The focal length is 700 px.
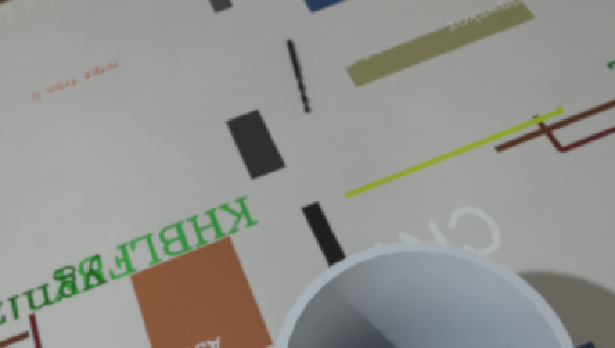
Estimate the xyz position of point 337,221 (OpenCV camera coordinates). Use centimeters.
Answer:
(1.3, 2.2, 31.9)

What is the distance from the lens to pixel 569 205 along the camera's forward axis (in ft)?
1.033

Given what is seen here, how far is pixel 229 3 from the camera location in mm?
402

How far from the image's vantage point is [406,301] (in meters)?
0.221

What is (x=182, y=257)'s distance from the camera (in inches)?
12.38

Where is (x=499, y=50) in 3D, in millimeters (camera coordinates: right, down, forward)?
(94, -60, 366)

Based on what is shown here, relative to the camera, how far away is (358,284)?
208 mm

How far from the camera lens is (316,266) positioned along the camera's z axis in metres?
0.307

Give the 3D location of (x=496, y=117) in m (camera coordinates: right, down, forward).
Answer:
(0.088, -0.026, 0.344)

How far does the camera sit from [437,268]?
20.5 centimetres

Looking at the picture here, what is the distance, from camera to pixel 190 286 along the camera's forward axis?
30.6 cm

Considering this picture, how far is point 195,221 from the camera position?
32.4cm
